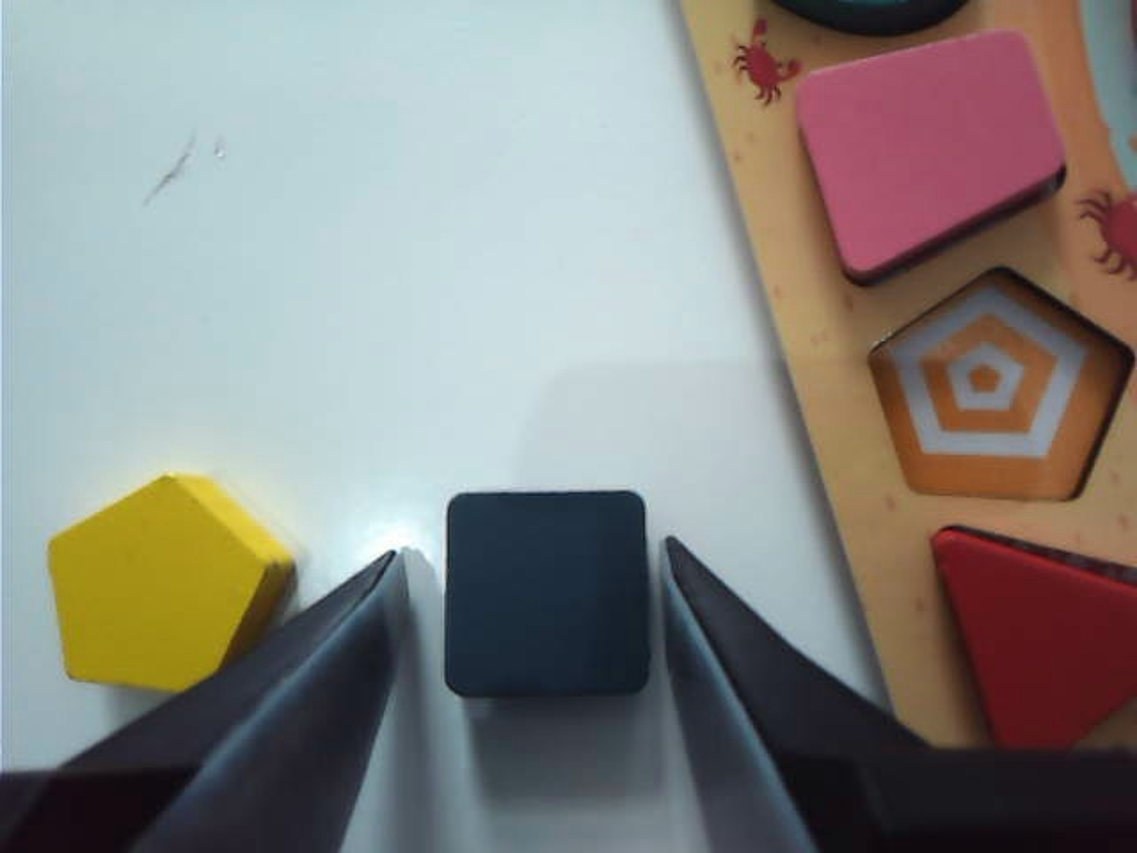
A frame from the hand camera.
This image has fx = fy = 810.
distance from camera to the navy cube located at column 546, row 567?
5.0 inches
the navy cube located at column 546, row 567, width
1.2 inches
